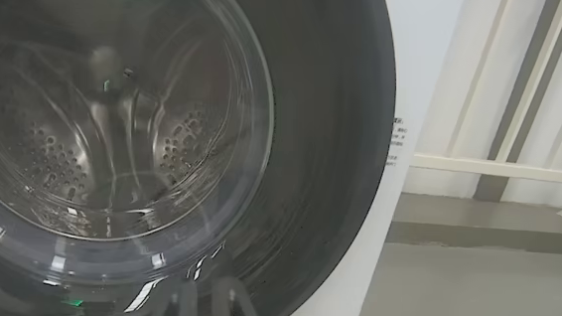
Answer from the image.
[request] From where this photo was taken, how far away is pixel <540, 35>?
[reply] 183.5 cm
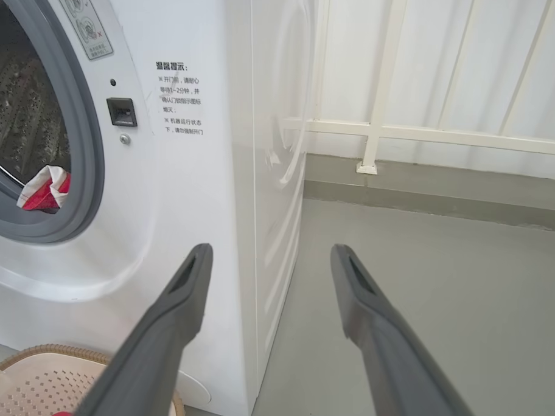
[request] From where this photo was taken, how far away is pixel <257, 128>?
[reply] 27.0 cm
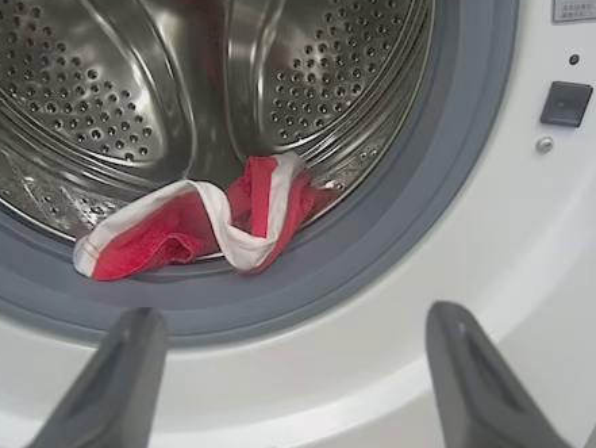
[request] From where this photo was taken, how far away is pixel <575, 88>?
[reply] 34.2 cm
